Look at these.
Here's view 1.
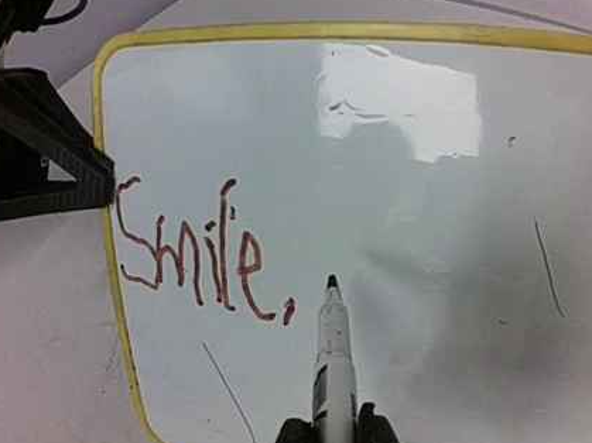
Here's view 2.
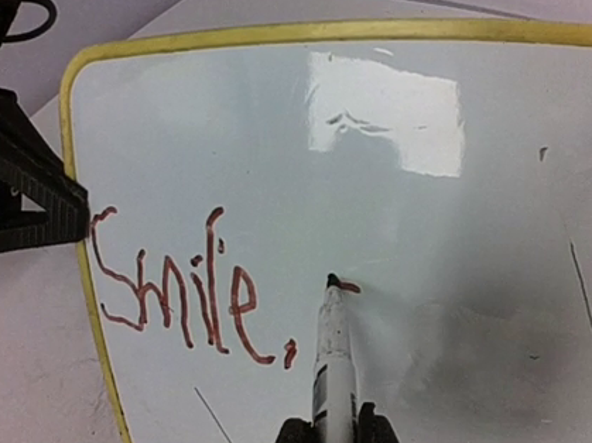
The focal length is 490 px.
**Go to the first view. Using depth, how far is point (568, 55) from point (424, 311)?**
Approximately 0.093 m.

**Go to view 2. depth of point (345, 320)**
I'd say 0.131 m.

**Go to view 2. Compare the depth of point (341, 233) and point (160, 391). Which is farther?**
The more distant is point (160, 391).

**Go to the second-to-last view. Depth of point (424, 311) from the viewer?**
It's roughly 0.158 m from the lens.

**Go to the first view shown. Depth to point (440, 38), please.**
Roughly 0.129 m.

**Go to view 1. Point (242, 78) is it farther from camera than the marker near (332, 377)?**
Yes.

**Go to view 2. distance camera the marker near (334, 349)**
Estimated at 0.118 m.

